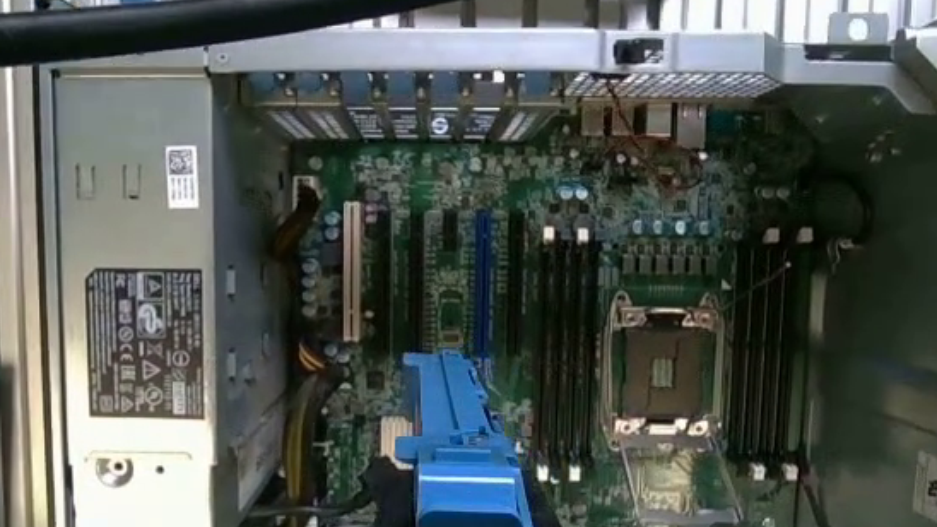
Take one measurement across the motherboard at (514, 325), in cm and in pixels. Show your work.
Physical size ≈ 31.6 cm
Endpoints: (296, 315), (793, 339)
Size in pixels = √((793 − 296)² + (339 − 315)²) = 498 px
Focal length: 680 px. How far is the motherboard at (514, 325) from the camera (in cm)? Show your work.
Depth = focal length × physical size / size in pixels = 680 × 31.6 / 498 = 43.1 cm
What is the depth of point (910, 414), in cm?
33.4
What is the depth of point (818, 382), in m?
0.419
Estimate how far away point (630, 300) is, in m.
0.426
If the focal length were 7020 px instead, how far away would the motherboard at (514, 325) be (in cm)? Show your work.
Depth = focal length × physical size / size in pixels = 7020 × 31.6 / 498 = 445.4 cm
